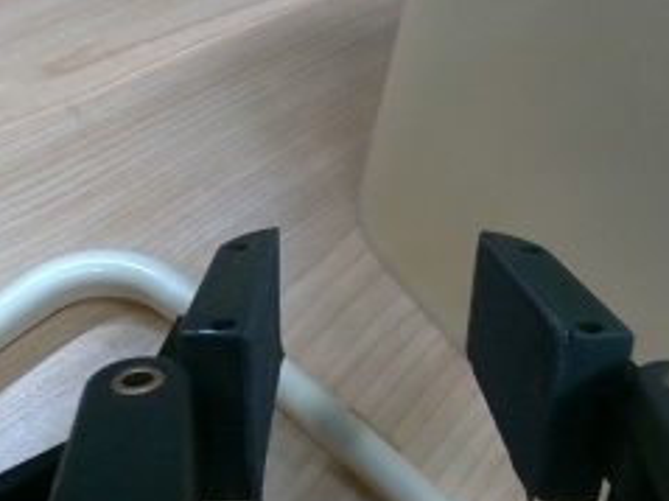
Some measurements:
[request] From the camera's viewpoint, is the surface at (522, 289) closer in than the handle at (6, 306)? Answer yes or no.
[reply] yes
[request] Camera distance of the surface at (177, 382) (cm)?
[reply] I'd say 7.0 cm.
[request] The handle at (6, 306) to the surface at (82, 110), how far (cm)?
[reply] My estimate is 6.9 cm.
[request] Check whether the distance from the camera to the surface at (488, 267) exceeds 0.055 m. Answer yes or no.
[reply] yes
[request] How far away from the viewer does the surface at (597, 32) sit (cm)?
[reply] Roughly 10.1 cm from the viewpoint.
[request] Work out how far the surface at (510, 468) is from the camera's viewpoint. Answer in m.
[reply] Roughly 0.152 m.
